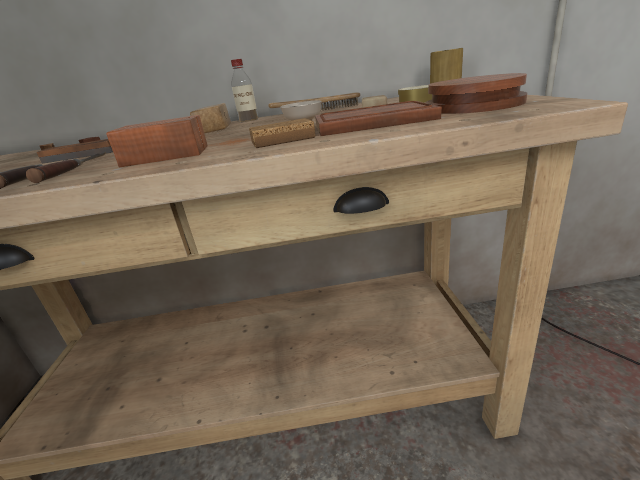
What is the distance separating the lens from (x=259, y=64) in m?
1.012

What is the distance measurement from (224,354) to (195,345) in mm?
122

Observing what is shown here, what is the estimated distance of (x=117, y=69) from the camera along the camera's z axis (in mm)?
982

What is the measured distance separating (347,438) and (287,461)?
18.5 centimetres

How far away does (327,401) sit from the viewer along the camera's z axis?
0.856 metres

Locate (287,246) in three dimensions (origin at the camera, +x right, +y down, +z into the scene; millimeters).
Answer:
(-122, 24, 1280)

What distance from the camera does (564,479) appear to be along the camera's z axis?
85.2 cm

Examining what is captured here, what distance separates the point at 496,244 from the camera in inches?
53.84

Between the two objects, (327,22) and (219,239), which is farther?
(327,22)

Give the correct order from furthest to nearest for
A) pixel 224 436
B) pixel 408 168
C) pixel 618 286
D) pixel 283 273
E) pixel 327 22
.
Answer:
pixel 618 286 > pixel 283 273 > pixel 327 22 > pixel 224 436 > pixel 408 168

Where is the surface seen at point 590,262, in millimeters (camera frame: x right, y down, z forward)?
(1152, 96, 1453)

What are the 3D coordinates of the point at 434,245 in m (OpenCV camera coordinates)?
(0.408, 0.020, 1.215)

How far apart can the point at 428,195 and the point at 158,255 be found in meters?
0.512

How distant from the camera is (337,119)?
2.008 feet

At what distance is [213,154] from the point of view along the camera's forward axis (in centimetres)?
59.1

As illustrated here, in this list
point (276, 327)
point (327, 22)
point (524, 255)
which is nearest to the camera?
point (524, 255)

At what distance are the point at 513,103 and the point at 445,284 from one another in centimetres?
75.7

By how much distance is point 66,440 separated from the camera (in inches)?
33.52

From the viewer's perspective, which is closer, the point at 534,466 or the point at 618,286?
the point at 534,466

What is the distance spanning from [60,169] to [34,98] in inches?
24.54

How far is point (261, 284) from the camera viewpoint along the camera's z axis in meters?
1.341

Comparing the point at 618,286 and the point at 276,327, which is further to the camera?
the point at 618,286

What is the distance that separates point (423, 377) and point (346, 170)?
621 millimetres
